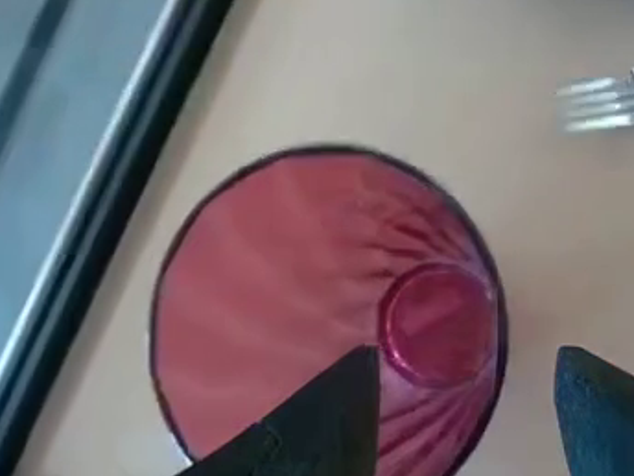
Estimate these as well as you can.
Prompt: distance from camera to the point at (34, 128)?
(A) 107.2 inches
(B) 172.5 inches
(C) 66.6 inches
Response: (C)

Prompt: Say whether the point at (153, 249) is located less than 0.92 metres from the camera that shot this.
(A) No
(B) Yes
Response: (B)

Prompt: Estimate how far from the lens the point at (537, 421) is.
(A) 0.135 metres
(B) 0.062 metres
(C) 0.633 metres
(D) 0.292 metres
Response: (D)

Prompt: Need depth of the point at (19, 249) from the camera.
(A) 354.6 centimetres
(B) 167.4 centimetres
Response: (B)

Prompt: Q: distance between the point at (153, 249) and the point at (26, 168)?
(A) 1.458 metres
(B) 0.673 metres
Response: (A)

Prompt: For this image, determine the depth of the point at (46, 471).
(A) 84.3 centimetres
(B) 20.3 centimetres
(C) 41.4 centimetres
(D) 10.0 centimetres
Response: (C)

